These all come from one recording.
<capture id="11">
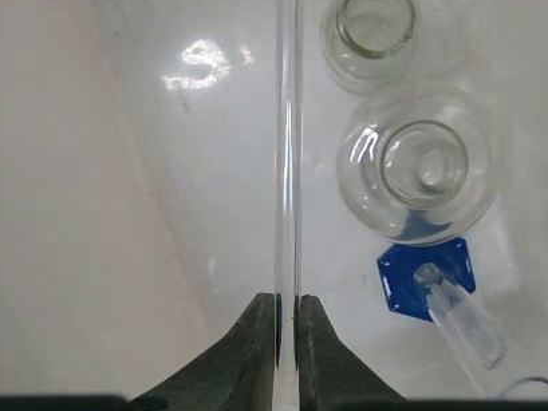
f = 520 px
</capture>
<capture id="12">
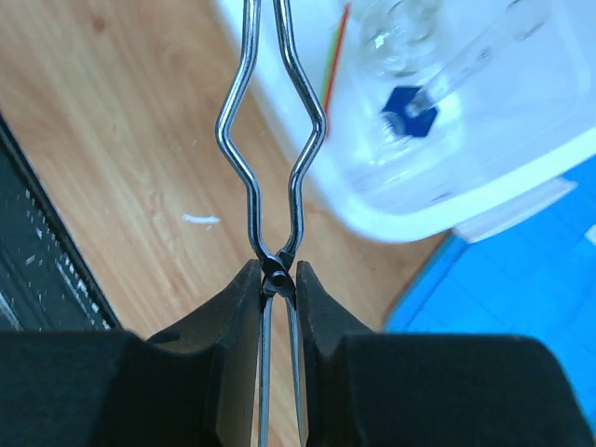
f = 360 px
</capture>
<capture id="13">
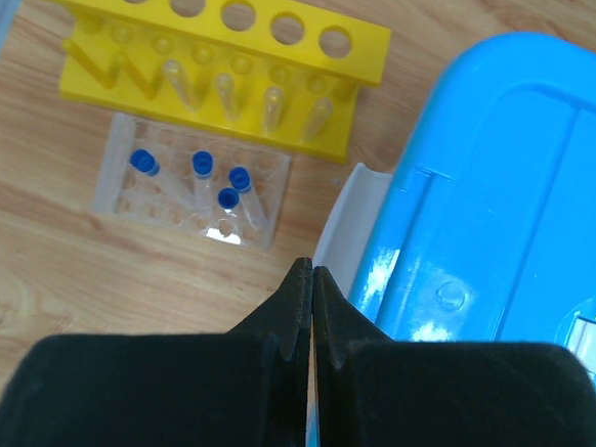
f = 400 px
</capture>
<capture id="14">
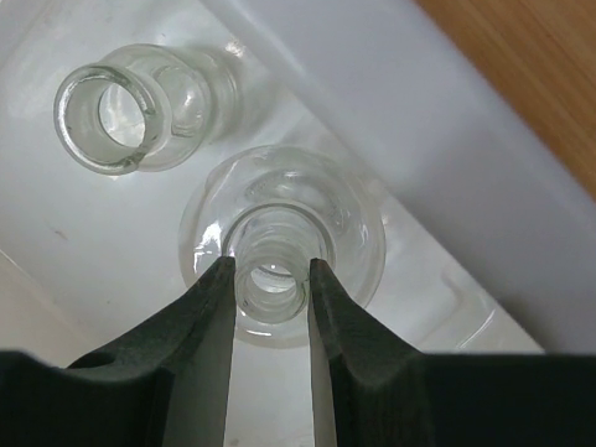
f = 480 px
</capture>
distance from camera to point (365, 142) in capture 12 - 36.3 centimeters.
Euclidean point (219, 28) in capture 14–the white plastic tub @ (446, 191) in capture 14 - 19.0 centimeters.
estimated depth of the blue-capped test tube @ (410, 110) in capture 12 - 35.7 centimeters.
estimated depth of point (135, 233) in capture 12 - 33.7 centimeters.
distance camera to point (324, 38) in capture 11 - 29.0 centimeters.
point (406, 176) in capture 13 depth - 15.9 centimeters.
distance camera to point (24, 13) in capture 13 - 32.6 centimeters.
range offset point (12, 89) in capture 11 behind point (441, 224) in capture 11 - 7.0 centimeters.
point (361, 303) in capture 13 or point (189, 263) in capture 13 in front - Point (361, 303) in capture 13.
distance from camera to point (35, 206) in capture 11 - 31.6 centimeters.
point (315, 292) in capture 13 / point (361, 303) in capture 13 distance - 5.0 centimeters.
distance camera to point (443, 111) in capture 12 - 37.4 centimeters.
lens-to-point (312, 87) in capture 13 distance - 33.4 centimeters.
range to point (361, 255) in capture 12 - 35.9 centimeters.
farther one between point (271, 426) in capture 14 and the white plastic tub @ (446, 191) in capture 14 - Point (271, 426) in capture 14.
